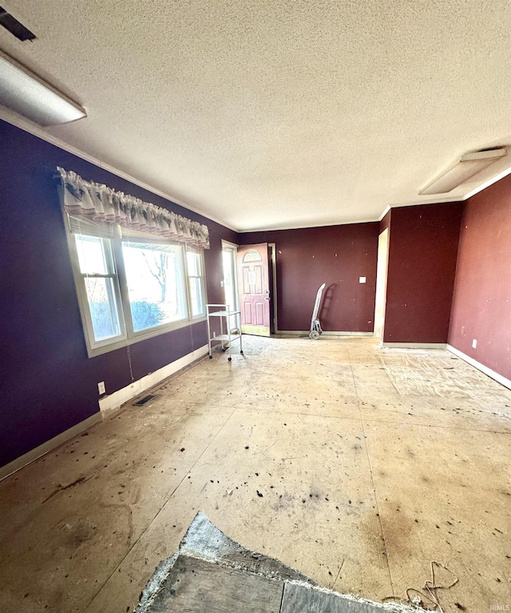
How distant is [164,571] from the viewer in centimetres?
106

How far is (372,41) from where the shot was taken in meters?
1.12

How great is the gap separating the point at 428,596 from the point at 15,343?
8.97 ft

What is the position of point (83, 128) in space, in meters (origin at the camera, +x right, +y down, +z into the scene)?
(-1.32, -1.37, 1.74)

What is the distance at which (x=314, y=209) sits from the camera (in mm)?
3951

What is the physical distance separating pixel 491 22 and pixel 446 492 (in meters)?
2.47

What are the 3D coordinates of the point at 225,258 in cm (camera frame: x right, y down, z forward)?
(-74, -119, 561)

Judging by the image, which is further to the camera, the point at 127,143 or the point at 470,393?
the point at 470,393

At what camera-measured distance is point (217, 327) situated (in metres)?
4.53

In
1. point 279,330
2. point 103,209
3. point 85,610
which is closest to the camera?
point 85,610

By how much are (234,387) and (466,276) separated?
3.78m

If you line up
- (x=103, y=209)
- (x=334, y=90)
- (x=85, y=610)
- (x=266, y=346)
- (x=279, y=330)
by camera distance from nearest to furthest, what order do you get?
(x=85, y=610) → (x=334, y=90) → (x=103, y=209) → (x=266, y=346) → (x=279, y=330)

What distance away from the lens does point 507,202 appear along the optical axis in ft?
8.55

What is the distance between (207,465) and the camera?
1.66 metres

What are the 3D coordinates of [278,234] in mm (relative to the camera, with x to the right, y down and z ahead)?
(536, -1703, 5363)

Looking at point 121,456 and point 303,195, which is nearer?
point 121,456

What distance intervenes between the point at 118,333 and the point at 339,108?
2.84 metres

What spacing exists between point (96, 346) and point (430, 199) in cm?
504

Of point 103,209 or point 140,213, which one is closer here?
point 103,209

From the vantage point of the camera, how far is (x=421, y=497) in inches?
54.2

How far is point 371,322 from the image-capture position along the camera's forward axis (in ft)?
16.9

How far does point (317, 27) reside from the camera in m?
1.05

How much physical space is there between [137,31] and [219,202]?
7.95ft
